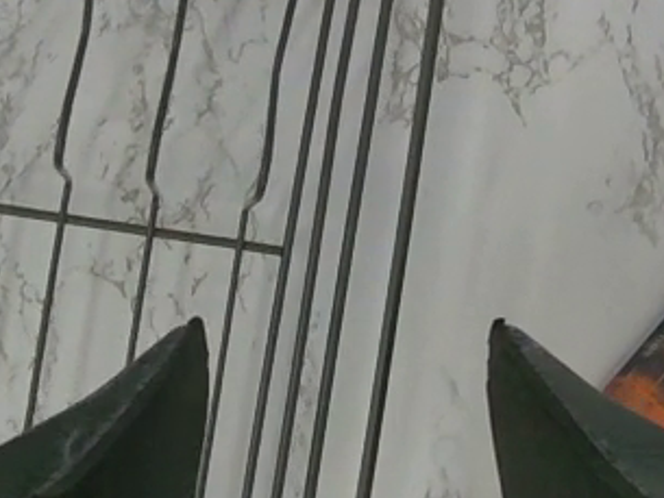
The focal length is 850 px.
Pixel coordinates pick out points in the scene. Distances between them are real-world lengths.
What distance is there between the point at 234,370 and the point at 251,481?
42 millimetres

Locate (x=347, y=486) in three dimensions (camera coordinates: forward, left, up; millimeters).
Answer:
(324, -6, -90)

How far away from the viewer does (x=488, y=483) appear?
0.330m

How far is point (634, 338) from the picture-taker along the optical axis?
33.6 cm

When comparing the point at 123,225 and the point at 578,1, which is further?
the point at 578,1

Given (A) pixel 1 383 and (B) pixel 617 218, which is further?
(B) pixel 617 218

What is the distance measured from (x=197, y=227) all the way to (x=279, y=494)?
104 mm

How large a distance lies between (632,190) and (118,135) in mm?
200

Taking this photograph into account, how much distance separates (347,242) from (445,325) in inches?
1.96

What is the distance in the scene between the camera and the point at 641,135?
33.6 centimetres

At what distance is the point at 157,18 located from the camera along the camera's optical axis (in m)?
0.314

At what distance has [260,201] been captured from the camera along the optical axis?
319 millimetres

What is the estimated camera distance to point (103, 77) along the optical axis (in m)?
0.312

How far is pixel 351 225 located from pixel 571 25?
0.119 metres

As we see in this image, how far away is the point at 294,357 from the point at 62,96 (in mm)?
128

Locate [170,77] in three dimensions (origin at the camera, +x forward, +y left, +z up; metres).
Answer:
(0.313, 0.059, 0.063)

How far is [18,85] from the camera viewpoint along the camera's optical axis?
0.308 m

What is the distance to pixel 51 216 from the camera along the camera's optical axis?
0.309m

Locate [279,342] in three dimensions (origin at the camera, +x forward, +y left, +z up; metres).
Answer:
(0.320, 0.019, -0.035)

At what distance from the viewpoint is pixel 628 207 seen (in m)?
0.336
